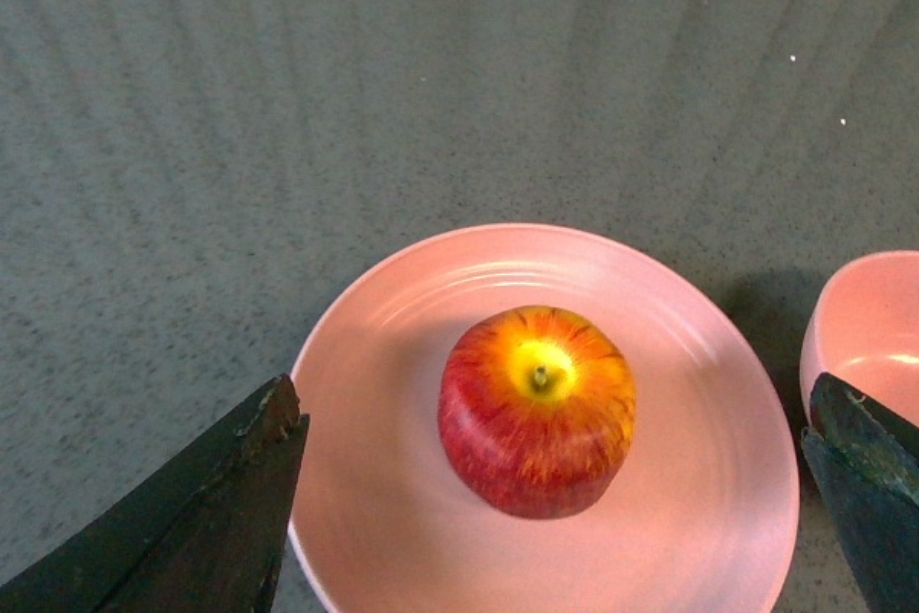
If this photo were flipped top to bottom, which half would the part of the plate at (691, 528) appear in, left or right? right
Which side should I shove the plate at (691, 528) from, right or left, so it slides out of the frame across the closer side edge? left
